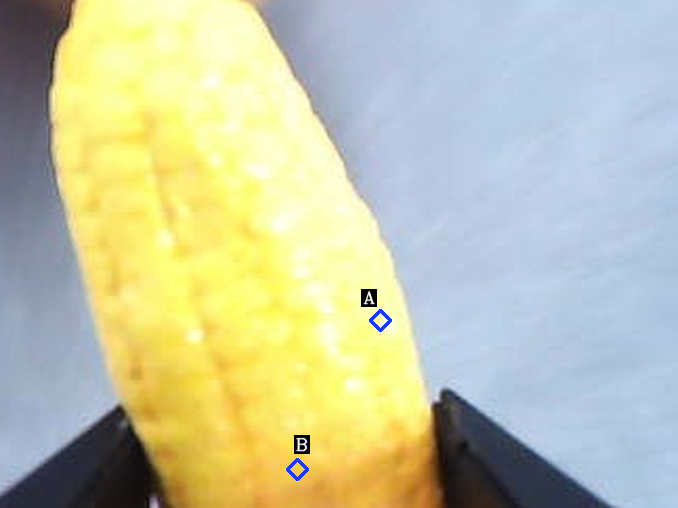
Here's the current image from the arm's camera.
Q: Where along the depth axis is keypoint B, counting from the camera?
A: It's 102 millimeters away.
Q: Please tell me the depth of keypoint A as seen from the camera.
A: Roughly 106 millimeters from the viewpoint.
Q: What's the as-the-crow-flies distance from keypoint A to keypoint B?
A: Close to 19 millimeters.
